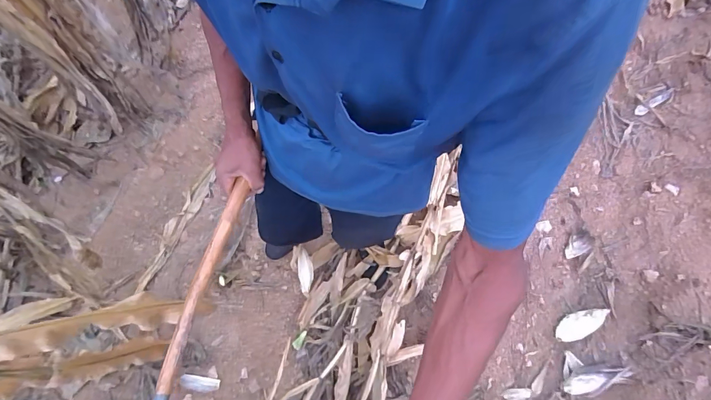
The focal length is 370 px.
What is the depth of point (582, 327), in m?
1.32
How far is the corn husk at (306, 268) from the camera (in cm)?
131.2
